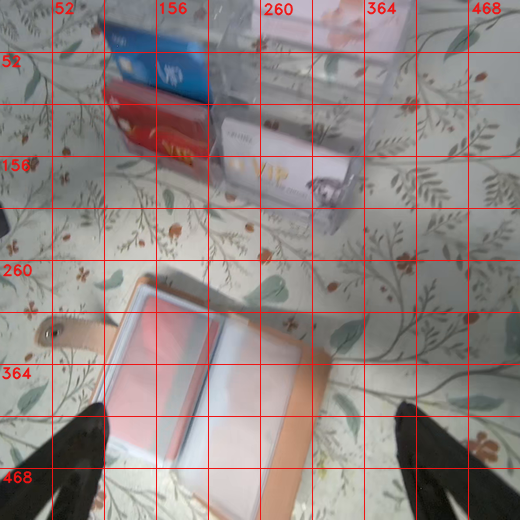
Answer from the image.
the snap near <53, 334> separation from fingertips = 17.2 centimeters
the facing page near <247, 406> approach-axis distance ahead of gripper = 5.7 centimeters
